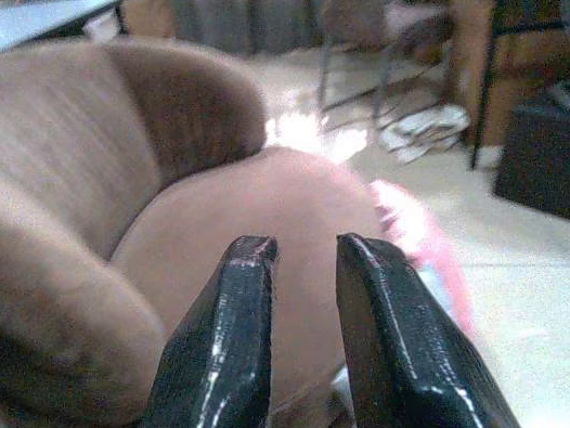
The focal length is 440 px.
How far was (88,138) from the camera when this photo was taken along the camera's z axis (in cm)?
82.1

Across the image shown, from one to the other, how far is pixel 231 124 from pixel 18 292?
2.166ft

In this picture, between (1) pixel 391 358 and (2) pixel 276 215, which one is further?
(2) pixel 276 215

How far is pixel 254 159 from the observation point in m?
1.027

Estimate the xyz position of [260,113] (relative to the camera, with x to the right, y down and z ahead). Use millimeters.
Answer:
(-59, -238, 1047)

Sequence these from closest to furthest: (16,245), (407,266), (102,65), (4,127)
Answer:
(407,266), (16,245), (4,127), (102,65)

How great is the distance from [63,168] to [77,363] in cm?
40.2

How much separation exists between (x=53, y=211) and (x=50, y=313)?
29.5 cm

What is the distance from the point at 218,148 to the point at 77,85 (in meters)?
0.323

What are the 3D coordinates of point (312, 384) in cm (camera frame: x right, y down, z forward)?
(3.6, 22.4, 58.7)

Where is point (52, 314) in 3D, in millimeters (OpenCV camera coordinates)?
(-236, 102, 442)

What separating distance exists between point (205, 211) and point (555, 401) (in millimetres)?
781

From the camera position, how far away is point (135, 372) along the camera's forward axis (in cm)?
51.2

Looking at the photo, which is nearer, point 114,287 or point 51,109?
point 114,287

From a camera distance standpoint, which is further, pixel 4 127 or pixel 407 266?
pixel 4 127

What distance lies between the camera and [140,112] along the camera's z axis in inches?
36.89

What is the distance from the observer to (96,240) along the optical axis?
780mm

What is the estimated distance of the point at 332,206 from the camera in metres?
0.826

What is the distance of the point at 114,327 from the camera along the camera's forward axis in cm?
48.6

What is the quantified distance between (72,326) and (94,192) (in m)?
0.400

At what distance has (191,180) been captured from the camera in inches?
39.00

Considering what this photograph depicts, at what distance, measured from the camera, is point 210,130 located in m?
1.001

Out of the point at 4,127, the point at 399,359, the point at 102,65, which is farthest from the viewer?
the point at 102,65
